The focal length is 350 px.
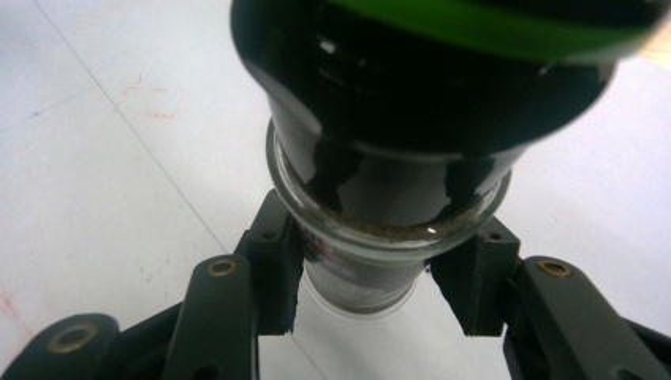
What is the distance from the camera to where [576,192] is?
0.620ft

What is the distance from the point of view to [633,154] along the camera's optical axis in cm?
20.1

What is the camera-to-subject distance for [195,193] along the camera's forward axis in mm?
192

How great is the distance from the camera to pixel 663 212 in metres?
0.18

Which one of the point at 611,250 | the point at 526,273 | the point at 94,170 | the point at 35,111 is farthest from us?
the point at 35,111

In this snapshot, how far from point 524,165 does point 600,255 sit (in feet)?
0.19

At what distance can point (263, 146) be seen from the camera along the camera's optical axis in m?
0.21

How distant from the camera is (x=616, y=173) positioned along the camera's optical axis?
0.639ft

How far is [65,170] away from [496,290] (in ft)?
0.77

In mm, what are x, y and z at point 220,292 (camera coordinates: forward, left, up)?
(57, 19, -17)

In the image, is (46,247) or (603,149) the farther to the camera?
(603,149)

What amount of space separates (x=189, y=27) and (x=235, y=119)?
0.357 ft

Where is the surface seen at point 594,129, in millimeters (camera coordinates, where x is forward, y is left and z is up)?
(211, -161, 38)

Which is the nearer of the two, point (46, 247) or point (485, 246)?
point (485, 246)

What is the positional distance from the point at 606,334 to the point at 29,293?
0.22 meters

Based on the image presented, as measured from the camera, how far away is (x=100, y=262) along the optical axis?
173mm

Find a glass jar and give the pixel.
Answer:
[380,230]

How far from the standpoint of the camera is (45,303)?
0.16 meters
